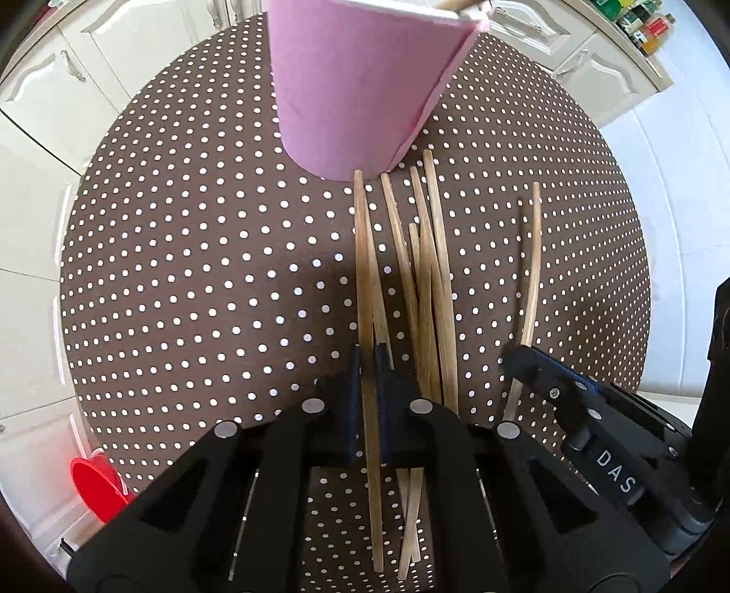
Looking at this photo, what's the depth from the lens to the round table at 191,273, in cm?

Maybe 10.8 centimeters.

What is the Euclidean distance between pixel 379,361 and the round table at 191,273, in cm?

Around 8.9 centimeters.

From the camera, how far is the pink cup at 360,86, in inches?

Estimated at 2.6 inches.

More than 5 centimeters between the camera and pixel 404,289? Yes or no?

Yes

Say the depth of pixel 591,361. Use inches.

Maybe 5.6 inches.

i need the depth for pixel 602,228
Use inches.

Roughly 6.2 inches from the viewpoint.

